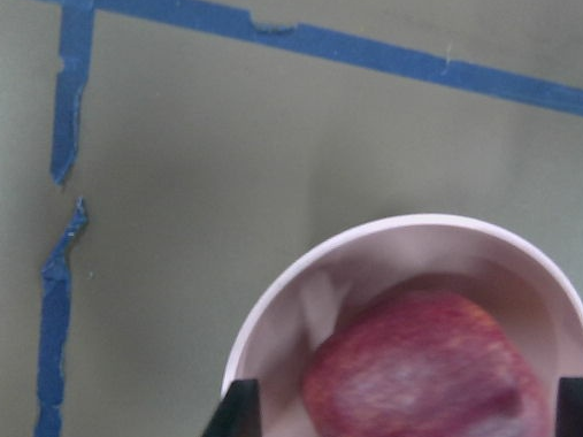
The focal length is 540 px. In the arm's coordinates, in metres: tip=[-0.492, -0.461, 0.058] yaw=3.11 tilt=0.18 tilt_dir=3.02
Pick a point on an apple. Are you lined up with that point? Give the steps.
Apple: pixel (429, 411)
Going straight down, the gripper lands at: (401, 388)
Offset right in the picture ≈ 0.008 m
Offset up in the picture ≈ -0.008 m
Picture right, in the arm's axes = (cos(yaw), sin(yaw)) = (cos(3.11), sin(3.11)) = (-1.000, 0.032)
Picture up, in the arm's axes = (-sin(yaw), cos(yaw)) = (-0.032, -1.000)
Move = offset right × picture right + offset up × picture up = 0.008 × (-1.000, 0.032) + (-0.008) × (-0.032, -1.000) = (-0.008, 0.008) m
Target = tip + move = (-0.492, -0.461) + (-0.008, 0.008) = (-0.500, -0.453) m
Distance to move = √((-0.008)² + 0.008²) = 0.011 m
Lined up (within 0.02 m)? 0.011 < 0.02, so yes
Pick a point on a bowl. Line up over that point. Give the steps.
Bowl: pixel (472, 258)
Going straight down, the gripper lands at: (401, 388)
Offset right in the picture ≈ 0.032 m
Offset up in the picture ≈ 0.034 m
Picture right, in the arm's axes = (cos(yaw), sin(yaw)) = (cos(3.11), sin(3.11)) = (-1.000, 0.032)
Picture up, in the arm's axes = (-sin(yaw), cos(yaw)) = (-0.032, -1.000)
Move = offset right × picture right + offset up × picture up = 0.032 × (-1.000, 0.032) + 0.034 × (-0.032, -1.000) = (-0.033, -0.033) m
Target = tip + move = (-0.492, -0.461) + (-0.033, -0.033) = (-0.525, -0.494) m
Distance to move = √((-0.033)² + (-0.033)²) = 0.047 m
Lined up already (within 0.02 m)? 0.047 ≥ 0.02, so no
